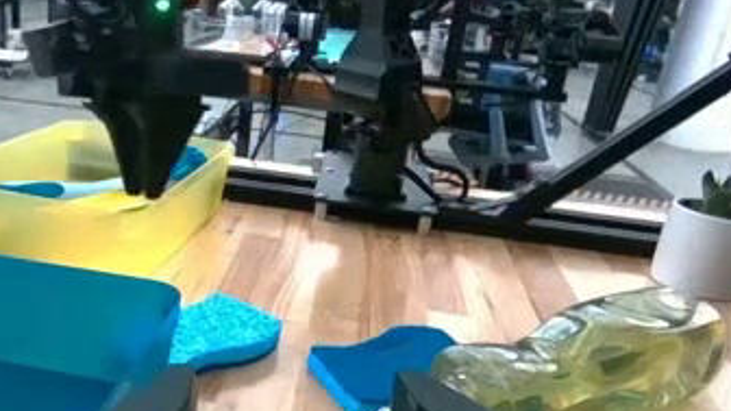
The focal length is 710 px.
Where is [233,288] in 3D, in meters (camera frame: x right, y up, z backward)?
(-0.105, -0.065, -0.547)

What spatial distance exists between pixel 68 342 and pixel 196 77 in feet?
0.59

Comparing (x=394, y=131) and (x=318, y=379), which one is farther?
(x=394, y=131)

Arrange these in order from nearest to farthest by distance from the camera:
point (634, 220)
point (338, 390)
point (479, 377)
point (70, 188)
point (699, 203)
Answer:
point (479, 377) < point (338, 390) < point (70, 188) < point (699, 203) < point (634, 220)

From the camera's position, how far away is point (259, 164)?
841 millimetres

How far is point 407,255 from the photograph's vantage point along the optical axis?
2.217 ft

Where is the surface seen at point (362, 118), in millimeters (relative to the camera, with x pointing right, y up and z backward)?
(-7, 88, -748)

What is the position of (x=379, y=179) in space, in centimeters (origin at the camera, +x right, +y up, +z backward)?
(1.1, 2.6, -75.5)

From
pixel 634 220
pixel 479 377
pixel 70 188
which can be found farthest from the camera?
pixel 634 220

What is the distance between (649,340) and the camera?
0.44 m

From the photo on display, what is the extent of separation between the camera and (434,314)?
56.1cm

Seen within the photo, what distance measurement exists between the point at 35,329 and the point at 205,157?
12.84 inches

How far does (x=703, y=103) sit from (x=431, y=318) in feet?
1.21

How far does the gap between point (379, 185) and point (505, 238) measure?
14.2cm

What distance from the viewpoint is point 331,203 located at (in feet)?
2.44

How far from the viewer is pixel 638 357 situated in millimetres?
439

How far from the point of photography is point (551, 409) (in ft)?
1.35

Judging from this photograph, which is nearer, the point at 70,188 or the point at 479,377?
the point at 479,377

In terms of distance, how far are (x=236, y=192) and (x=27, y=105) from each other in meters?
4.18

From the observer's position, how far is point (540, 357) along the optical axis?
40.5cm

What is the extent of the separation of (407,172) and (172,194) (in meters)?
0.32

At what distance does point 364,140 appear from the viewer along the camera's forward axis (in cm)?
74.6
